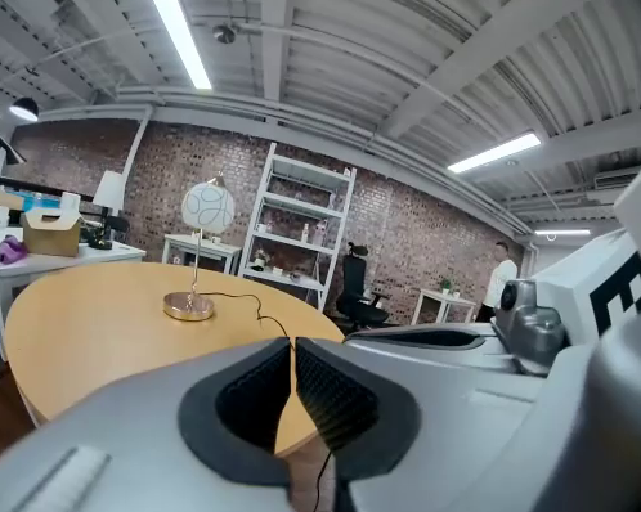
The spot at (453, 250) lies at roughly 3.3 meters from the camera.
The camera's distance to the spot at (187, 88) comes out to 1.6 meters.
Seen from the camera, the spot at (357, 94) lies at a depth of 2.0 meters.
